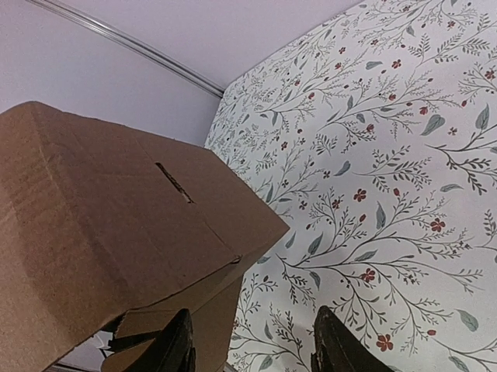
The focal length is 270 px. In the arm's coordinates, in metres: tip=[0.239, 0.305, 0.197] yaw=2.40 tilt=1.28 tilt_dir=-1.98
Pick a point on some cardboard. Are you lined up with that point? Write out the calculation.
Cardboard: pixel (123, 218)
Where the gripper would land if lowered vertically: (405, 326)
Offset right in the image ≈ -0.008 m
Offset up in the image ≈ 0.028 m
Image right, in the arm's axes = (cos(yaw), sin(yaw)) = (cos(2.40), sin(2.40)) = (-0.737, 0.675)
Image up, in the arm's axes = (-sin(yaw), cos(yaw)) = (-0.675, -0.737)
Move = offset right × image right + offset up × image up = -0.008 × (-0.737, 0.675) + 0.028 × (-0.675, -0.737) = (-0.013, -0.026) m
Target = tip + move = (0.239, 0.305) + (-0.013, -0.026) = (0.226, 0.279) m
Length of the move = √((-0.013)² + (-0.026)²) = 0.029 m
Lined up (within 0.02 m)? 0.029 ≥ 0.02, so no
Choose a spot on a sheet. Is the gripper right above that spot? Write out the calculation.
Sheet: pixel (361, 131)
Where the gripper would land if lowered vertically: (405, 326)
Offset right in the image ≈ 0.025 m (measured in the arm's xy plane; from this camera angle, the point appears left of the landing spot)
Offset up in the image ≈ 0.244 m
Image right, in the arm's axes = (cos(yaw), sin(yaw)) = (cos(2.40), sin(2.40)) = (-0.737, 0.675)
Image up, in the arm's axes = (-sin(yaw), cos(yaw)) = (-0.675, -0.737)
Move = offset right × image right + offset up × image up = 0.025 × (-0.737, 0.675) + 0.244 × (-0.675, -0.737) = (-0.183, -0.163) m
Target = tip + move = (0.239, 0.305) + (-0.183, -0.163) = (0.056, 0.142) m
Length of the move = √((-0.183)² + (-0.163)²) = 0.245 m
Lined up (within 0.02 m)? 0.245 ≥ 0.02, so no
